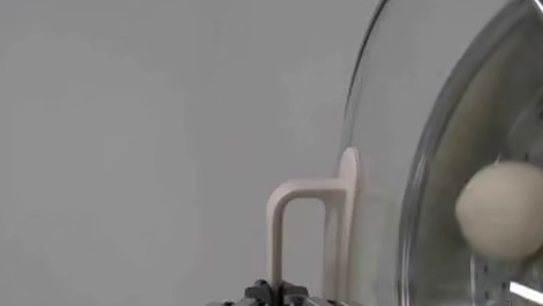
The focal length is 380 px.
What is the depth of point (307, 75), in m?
0.528
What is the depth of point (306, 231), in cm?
58.2
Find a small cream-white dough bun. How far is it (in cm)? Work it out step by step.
Location: (506, 198)
Endpoints: (504, 162), (504, 259)
Size in pixels = 259 − 162 = 97 px
Physical size ≈ 7.5 cm
Distance = focal length × physical size ÷ size in pixels = 380 × 7.5 ÷ 97 = 29.4 cm
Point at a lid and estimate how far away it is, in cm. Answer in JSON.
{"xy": [460, 91], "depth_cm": 31.9}
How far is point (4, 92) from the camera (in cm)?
53.5
